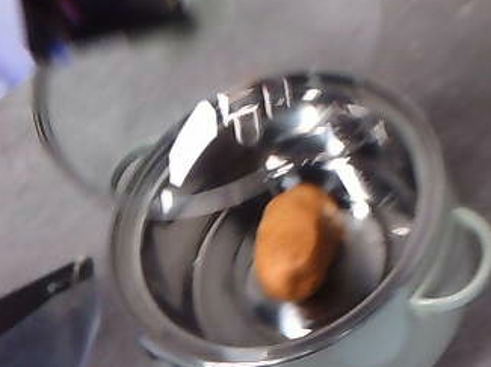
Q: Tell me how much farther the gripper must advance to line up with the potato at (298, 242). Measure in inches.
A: 11.9
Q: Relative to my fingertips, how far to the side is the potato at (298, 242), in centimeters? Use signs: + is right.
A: -2.8
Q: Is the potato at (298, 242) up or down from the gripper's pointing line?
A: down
